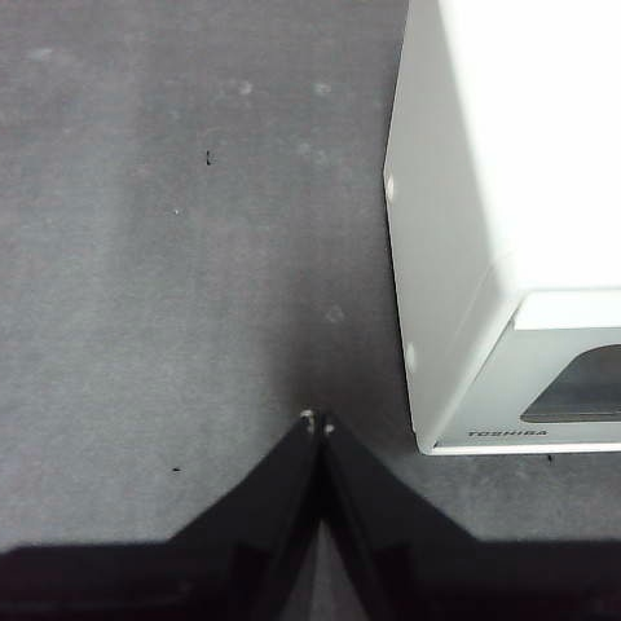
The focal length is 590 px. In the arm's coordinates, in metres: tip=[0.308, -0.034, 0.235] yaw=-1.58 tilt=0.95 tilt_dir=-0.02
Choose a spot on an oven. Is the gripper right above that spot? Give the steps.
Oven: pixel (544, 170)
Spot straight below the gripper: (319, 608)
Error right in the picture ~ 0.071 m
Error up in the picture ~ 0.100 m
Picture right, in the arm's axes = (cos(yaw), sin(yaw)) = (cos(-1.58), sin(-1.58)) = (-0.009, -1.000)
Picture up, in the arm's axes = (-sin(yaw), cos(yaw)) = (1.000, -0.009)
Move = error right * picture right + error up * picture up = 0.071 * (-0.009, -1.000) + 0.100 * (1.000, -0.009) = (0.099, -0.072) m
Target = tip + move = (0.308, -0.034) + (0.099, -0.072) = (0.407, -0.106) m
Distance to move = sqrt(0.099**2 + (-0.072)**2) = 0.122 m
Lined up (within 0.02 m)? 0.122 >= 0.02, so no
